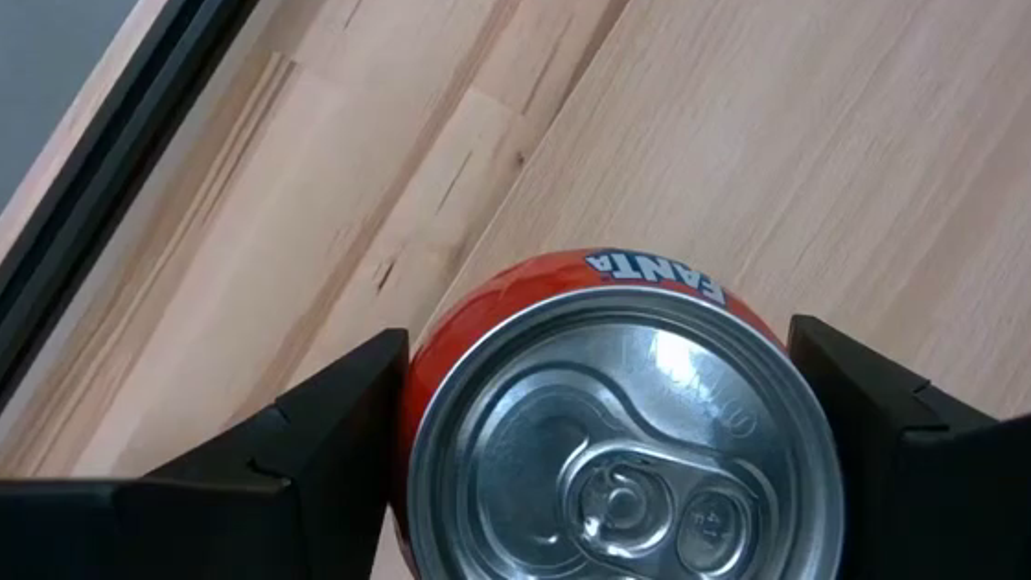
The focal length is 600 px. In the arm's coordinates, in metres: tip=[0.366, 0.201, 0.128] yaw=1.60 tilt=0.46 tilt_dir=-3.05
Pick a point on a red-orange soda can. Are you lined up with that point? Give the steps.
Red-orange soda can: pixel (617, 433)
Going straight down, the gripper lands at: (555, 357)
Error right in the image: about 0.006 m
Error up in the image: about -0.006 m
Image right, in the arm's axes = (cos(yaw), sin(yaw)) = (cos(1.60), sin(1.60)) = (-0.029, 1.000)
Image up, in the arm's axes = (-sin(yaw), cos(yaw)) = (-1.000, -0.029)
Move = error right * image right + error up * image up = 0.006 * (-0.029, 1.000) + (-0.006) * (-1.000, -0.029) = (0.006, 0.006) m
Goal = tip + move = (0.366, 0.201) + (0.006, 0.006) = (0.372, 0.207) m
Distance to move = sqrt(0.006^2 + 0.006^2) = 0.008 m
Lined up (within 0.02 m)? 0.008 < 0.02, so yes
